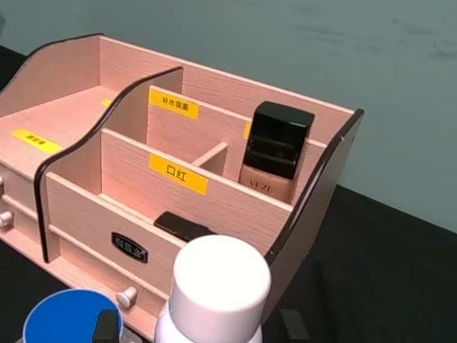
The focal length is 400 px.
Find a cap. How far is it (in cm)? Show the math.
Pixel: (221, 274)
Edges: (173, 279), (263, 304)
Apparent span = √((263 − 173)² + (304 − 279)²) = 93 px
Real span ≈ 3.2 cm
Distance from the camera = focal length × real span / apparent span = 400 × 3.2 / 93 = 13.8 cm
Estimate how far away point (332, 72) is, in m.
0.45
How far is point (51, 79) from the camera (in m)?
0.39
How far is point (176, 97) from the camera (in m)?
0.33
